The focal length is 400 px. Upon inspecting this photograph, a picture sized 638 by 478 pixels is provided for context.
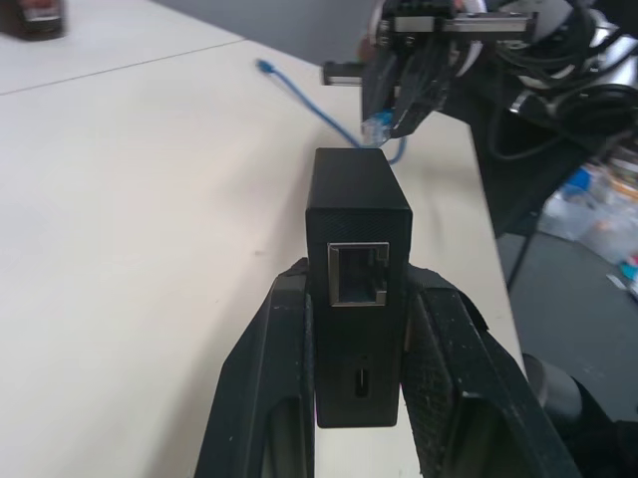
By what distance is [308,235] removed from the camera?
7.5cm

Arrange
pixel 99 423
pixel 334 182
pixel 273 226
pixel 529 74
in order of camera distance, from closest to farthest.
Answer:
pixel 334 182, pixel 99 423, pixel 273 226, pixel 529 74

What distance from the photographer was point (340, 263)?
0.251 ft

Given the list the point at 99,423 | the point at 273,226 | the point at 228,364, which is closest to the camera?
the point at 228,364

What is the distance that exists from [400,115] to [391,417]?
0.15 meters

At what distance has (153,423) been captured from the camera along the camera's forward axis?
0.14 m

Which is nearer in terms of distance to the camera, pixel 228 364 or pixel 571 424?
pixel 228 364

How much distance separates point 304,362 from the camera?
0.06 metres

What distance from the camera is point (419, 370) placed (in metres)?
0.07

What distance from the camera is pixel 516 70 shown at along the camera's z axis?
12.58 inches

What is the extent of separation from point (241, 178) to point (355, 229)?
0.700 ft

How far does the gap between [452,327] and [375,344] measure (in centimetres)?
1.8

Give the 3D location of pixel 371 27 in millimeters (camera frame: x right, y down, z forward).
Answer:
(27, -113, 205)

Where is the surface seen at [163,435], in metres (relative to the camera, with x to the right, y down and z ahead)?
(-0.054, 0.067, 0.135)

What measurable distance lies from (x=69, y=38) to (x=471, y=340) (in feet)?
1.48

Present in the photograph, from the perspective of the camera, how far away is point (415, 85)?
0.642ft

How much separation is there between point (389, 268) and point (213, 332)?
11.9cm

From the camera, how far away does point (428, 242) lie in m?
0.29

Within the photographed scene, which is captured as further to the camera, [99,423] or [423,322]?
[99,423]

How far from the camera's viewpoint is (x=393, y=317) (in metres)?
0.08

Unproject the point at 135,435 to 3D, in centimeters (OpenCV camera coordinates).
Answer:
(-6.2, 6.6, 13.2)
